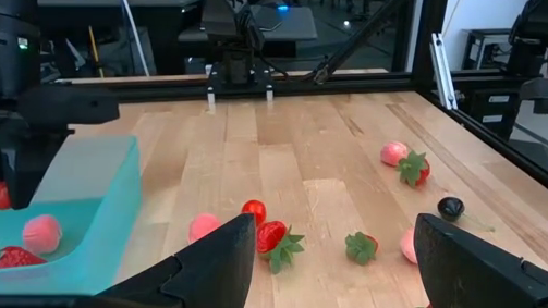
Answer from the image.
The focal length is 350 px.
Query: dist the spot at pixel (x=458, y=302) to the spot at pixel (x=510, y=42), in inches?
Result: Around 33 in.
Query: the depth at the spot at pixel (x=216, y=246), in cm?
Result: Around 8 cm.
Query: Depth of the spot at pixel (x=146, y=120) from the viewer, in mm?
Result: Around 590 mm.
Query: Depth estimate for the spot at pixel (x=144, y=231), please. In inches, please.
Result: Around 13 in.
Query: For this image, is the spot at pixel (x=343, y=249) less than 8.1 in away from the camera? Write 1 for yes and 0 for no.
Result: 0
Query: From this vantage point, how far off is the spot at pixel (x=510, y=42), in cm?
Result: Around 71 cm.
